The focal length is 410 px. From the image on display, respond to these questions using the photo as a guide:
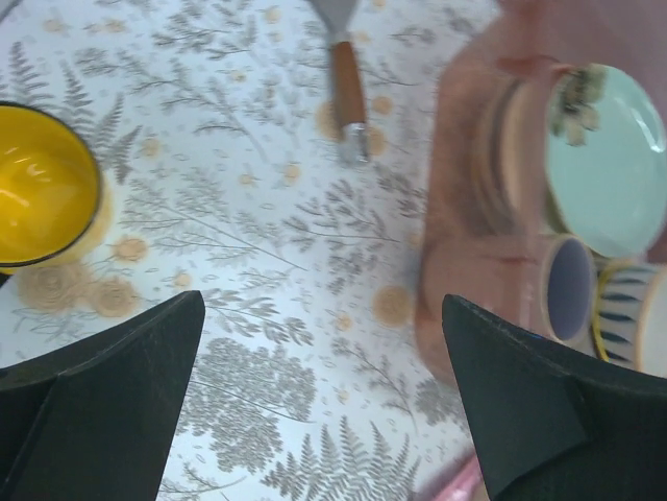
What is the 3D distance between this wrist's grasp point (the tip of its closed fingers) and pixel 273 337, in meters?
0.21

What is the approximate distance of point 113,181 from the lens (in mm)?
309

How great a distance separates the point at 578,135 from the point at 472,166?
0.354 ft

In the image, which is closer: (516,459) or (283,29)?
(516,459)

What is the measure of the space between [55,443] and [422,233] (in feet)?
1.23

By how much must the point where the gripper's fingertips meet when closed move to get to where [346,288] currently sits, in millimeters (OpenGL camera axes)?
(21, -13, -228)

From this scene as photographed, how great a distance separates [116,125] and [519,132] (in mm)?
348

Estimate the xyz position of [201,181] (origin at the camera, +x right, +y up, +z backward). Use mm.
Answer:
(-101, 60, -333)

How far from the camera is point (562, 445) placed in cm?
7.5

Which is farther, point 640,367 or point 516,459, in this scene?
point 640,367

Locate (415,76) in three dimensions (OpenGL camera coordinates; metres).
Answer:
(0.092, 0.182, -0.417)

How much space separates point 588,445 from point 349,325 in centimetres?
31.1

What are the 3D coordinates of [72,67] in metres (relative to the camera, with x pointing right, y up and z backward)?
(-0.189, 0.139, -0.302)

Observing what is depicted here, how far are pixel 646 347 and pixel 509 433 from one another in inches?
12.54

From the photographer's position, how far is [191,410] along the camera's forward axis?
0.32 metres

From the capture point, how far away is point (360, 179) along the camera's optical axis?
387 millimetres

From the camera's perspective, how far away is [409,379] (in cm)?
39.7

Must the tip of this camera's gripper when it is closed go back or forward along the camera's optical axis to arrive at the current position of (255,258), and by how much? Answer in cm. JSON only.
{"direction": "forward", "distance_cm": 19.7}

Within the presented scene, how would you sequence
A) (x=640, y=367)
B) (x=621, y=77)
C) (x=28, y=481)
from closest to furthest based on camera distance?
(x=28, y=481), (x=640, y=367), (x=621, y=77)

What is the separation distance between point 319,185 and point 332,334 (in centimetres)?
13.5

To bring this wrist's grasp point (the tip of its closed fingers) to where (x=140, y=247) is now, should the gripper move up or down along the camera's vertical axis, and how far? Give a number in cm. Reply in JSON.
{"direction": "up", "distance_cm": 2.3}

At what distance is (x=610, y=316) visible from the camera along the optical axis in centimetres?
34.3

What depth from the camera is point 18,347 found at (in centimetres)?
28.2

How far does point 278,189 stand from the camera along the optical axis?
0.36 meters

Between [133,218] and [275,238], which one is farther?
[275,238]

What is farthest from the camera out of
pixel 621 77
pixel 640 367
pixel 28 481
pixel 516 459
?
pixel 621 77

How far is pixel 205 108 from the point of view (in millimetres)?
337
